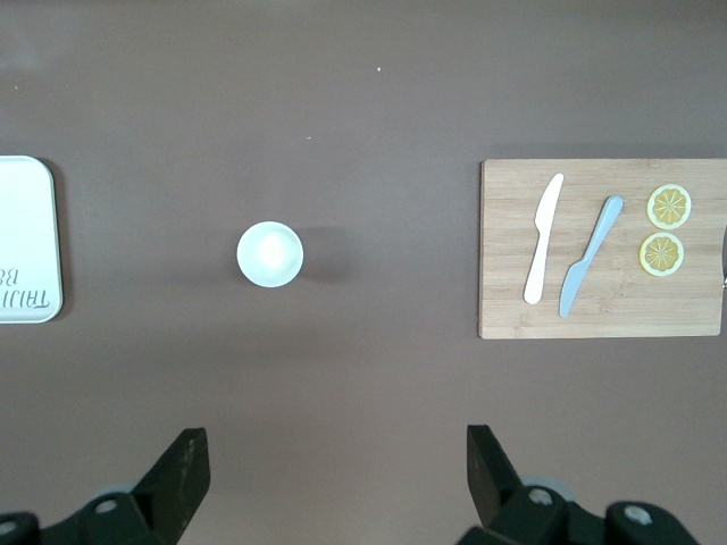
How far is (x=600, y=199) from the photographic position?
0.570 meters

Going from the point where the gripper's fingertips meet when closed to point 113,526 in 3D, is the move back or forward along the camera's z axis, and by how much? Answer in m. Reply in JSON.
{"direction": "back", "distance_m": 0.068}

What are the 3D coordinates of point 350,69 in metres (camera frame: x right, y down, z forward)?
(-0.020, -0.265, 0.566)

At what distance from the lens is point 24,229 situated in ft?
1.903

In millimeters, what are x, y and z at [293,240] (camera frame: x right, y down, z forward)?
(-84, -40, 509)

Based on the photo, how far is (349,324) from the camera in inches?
23.52

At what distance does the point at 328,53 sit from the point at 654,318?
21.95 inches

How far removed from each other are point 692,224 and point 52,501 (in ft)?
3.144

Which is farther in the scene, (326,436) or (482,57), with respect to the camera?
(326,436)

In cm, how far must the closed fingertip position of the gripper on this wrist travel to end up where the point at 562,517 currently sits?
8.6

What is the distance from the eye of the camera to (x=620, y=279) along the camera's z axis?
0.581m

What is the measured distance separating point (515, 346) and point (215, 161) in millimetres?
473

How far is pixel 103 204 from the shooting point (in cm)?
58.0

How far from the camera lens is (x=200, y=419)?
0.608 meters

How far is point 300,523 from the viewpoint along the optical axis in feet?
2.045

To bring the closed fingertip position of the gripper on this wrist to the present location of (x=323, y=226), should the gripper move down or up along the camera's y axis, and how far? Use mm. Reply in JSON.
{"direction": "up", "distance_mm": 123}

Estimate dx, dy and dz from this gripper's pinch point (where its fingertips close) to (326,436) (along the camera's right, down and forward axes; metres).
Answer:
(-0.045, 0.167, 0.448)

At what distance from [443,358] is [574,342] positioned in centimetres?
18.1

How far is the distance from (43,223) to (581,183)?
2.329ft

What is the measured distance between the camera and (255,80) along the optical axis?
22.30 inches

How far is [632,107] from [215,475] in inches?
29.79

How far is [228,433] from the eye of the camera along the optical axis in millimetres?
610

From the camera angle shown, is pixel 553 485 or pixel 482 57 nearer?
pixel 482 57

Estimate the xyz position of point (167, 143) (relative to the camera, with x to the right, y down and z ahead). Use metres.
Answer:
(-0.261, -0.172, 0.573)
